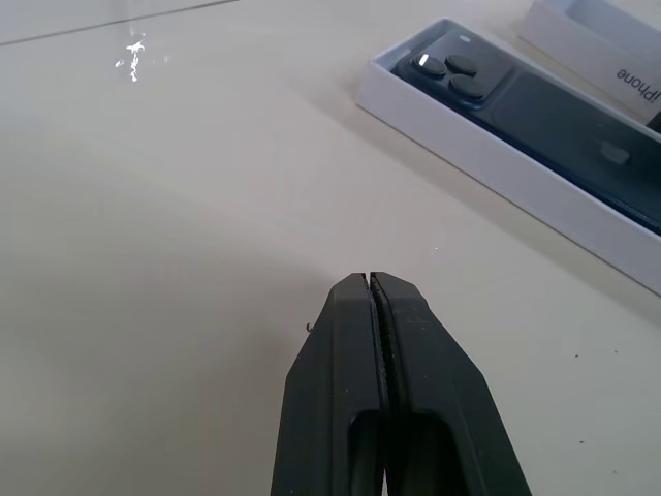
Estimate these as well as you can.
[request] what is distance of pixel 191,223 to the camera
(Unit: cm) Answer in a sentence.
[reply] That's 11.4 centimetres.
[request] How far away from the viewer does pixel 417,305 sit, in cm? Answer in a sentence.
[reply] The camera is 7.6 centimetres from pixel 417,305.
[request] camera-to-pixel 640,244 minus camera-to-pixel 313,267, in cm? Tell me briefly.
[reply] by 2.3 centimetres
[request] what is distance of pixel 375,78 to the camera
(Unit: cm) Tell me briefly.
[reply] Close to 15.3 centimetres.
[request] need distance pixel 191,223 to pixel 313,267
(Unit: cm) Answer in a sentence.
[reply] I get 3.6 centimetres.
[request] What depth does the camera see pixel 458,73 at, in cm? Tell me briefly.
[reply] Maybe 16.1 centimetres.
